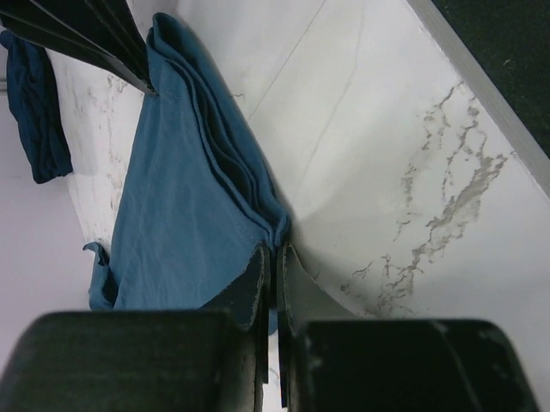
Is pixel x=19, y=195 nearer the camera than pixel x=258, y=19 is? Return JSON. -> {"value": false}
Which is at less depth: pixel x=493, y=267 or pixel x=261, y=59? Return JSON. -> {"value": "pixel x=493, y=267"}
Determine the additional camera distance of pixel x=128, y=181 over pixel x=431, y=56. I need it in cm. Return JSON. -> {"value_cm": 20.8}
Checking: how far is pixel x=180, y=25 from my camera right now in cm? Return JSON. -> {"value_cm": 17.2}
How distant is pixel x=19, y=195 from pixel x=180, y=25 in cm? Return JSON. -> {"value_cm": 66.5}
